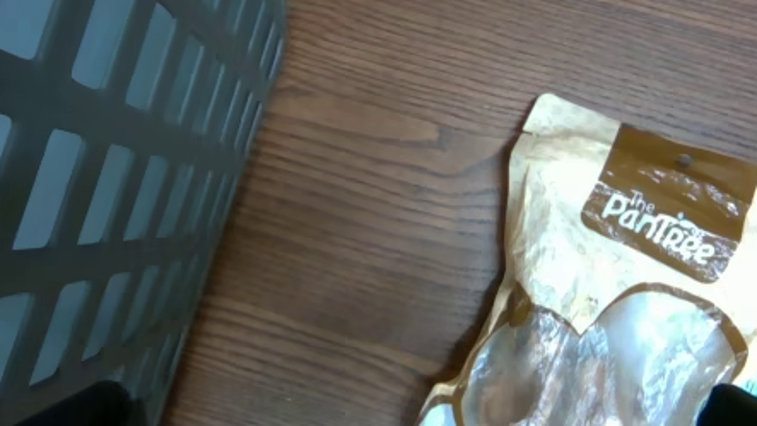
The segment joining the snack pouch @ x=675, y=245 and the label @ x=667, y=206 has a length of 1.9 cm.
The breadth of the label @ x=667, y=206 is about 7.0 cm.
